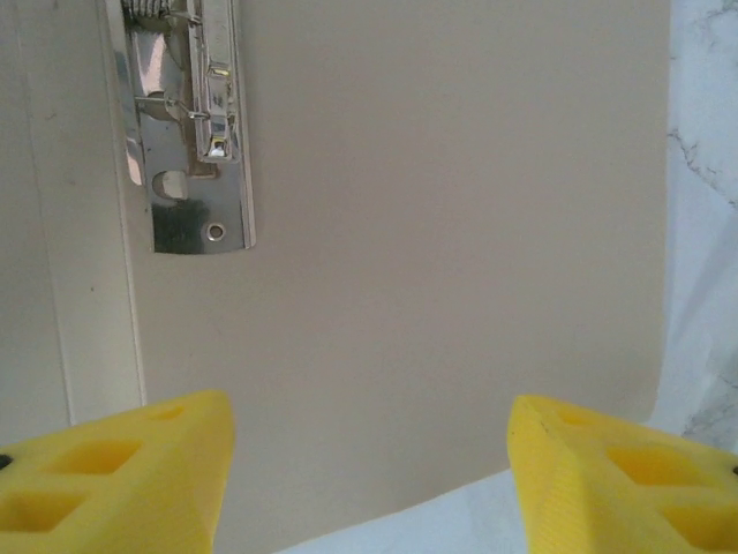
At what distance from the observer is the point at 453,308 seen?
6.97 inches

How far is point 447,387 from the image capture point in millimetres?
179

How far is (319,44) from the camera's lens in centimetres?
14.6

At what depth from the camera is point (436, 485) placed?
0.181 metres

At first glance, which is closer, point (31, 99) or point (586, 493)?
point (586, 493)

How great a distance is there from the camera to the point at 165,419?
0.254 feet

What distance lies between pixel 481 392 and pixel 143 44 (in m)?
0.169

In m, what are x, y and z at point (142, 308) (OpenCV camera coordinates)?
(-0.066, 0.010, 0.132)

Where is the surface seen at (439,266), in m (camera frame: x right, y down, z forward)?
(0.028, -0.003, 0.173)

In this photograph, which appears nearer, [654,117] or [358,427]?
[358,427]

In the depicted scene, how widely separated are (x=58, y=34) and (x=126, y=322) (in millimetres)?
79

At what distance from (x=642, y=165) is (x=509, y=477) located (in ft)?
0.524

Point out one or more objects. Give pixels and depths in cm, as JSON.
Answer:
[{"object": "silver metal clip", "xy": [190, 128], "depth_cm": 13.2}]

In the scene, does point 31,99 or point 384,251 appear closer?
point 31,99

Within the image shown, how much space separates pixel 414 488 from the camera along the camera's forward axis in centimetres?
17.7

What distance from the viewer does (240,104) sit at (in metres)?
0.137

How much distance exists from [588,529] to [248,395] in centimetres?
10.9

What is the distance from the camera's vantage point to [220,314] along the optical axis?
0.461 feet
